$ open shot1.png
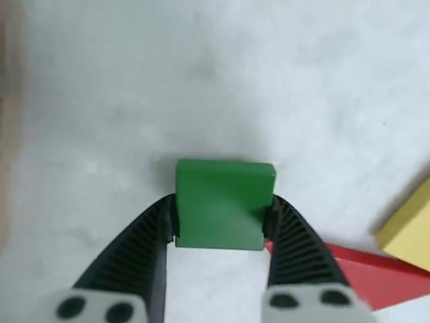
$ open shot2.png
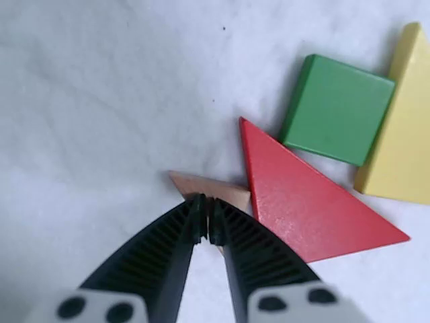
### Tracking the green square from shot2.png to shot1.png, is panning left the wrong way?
no

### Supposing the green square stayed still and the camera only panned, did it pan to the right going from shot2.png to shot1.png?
yes

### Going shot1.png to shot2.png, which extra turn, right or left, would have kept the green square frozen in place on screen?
right

